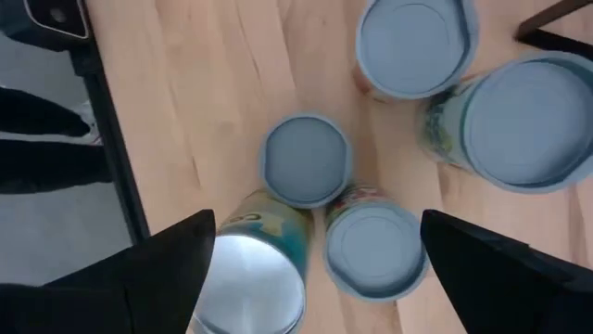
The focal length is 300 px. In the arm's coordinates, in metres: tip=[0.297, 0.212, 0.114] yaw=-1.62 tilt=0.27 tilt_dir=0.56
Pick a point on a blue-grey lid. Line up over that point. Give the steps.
Blue-grey lid: at (306, 161)
Going straight down, the gripper lands at: (332, 176)
Gap right in the image ≈ -0.017 m
Gap up in the image ≈ 0.009 m
Image right, in the arm's axes = (cos(yaw), sin(yaw)) = (cos(-1.62), sin(-1.62)) = (-0.049, -0.999)
Image up, in the arm's axes = (-sin(yaw), cos(yaw)) = (0.999, -0.049)
Move = gap right × image right + gap up × image up = -0.017 × (-0.049, -0.999) + 0.009 × (0.999, -0.049) = (0.010, 0.017) m
Target = tip + move = (0.297, 0.212) + (0.010, 0.017) = (0.307, 0.229) m
Length of the move = √(0.010² + 0.017²) = 0.01972 m
Lined up already (within 0.02 m)? 0.01972 < 0.02, so yes
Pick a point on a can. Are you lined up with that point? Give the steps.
Can: at (505, 126)
Going straight down, the gripper lands at: (332, 176)
Gap right in the image ≈ 0.084 m
Gap up in the image ≈ 0.034 m
Image right, in the arm's axes = (cos(yaw), sin(yaw)) = (cos(-1.62), sin(-1.62)) = (-0.049, -0.999)
Image up, in the arm's axes = (-sin(yaw), cos(yaw)) = (0.999, -0.049)
Move = gap right × image right + gap up × image up = 0.084 × (-0.049, -0.999) + 0.034 × (0.999, -0.049) = (0.030, -0.086) m
Target = tip + move = (0.297, 0.212) + (0.030, -0.086) = (0.327, 0.126) m
Length of the move = √(0.030² + (-0.086)²) = 0.091 m
Lined up (within 0.02 m)? 0.091 ≥ 0.02, so no
